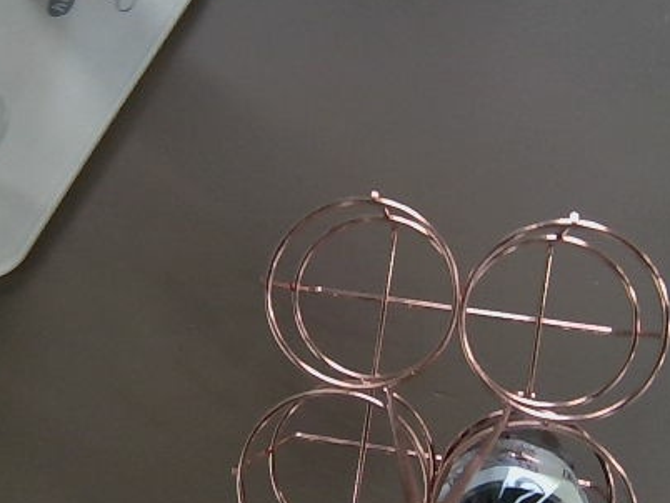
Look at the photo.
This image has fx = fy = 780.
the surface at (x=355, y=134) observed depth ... 54 cm.
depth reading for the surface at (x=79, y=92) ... 53 cm.
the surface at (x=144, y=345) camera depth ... 51 cm.
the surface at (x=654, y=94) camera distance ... 56 cm.
